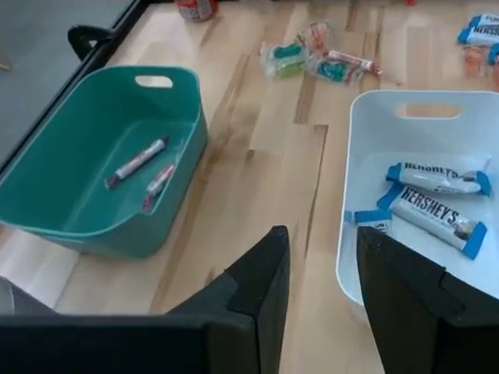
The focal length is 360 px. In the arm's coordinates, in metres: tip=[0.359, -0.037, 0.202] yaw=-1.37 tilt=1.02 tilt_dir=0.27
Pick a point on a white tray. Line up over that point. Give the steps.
White tray: at (466, 141)
Spot straight below the gripper: (332, 371)
Gap right in the image ≈ 0.142 m
Gap up in the image ≈ 0.191 m
Image right, in the arm's axes = (cos(yaw), sin(yaw)) = (cos(-1.37), sin(-1.37)) = (0.199, -0.980)
Image up, in the arm's axes = (-sin(yaw), cos(yaw)) = (0.980, 0.199)
Move = gap right * image right + gap up * image up = 0.142 * (0.199, -0.980) + 0.191 * (0.980, 0.199) = (0.215, -0.101) m
Target = tip + move = (0.359, -0.037) + (0.215, -0.101) = (0.574, -0.138) m
Distance to move = sqrt(0.215^2 + (-0.101)^2) = 0.238 m
Lined up before moving (within 0.02 m)? 0.238 >= 0.02, so no
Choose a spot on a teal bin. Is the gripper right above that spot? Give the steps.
Teal bin: at (53, 201)
Spot straight below the gripper: (332, 371)
Gap right in the image ≈ -0.274 m
Gap up in the image ≈ 0.153 m
Image right, in the arm's axes = (cos(yaw), sin(yaw)) = (cos(-1.37), sin(-1.37)) = (0.199, -0.980)
Image up, in the arm's axes = (-sin(yaw), cos(yaw)) = (0.980, 0.199)
Move = gap right * image right + gap up * image up = -0.274 * (0.199, -0.980) + 0.153 * (0.980, 0.199) = (0.095, 0.299) m
Target = tip + move = (0.359, -0.037) + (0.095, 0.299) = (0.454, 0.262) m
Distance to move = sqrt(0.095^2 + 0.299^2) = 0.314 m
Lined up (within 0.02 m)? 0.314 >= 0.02, so no
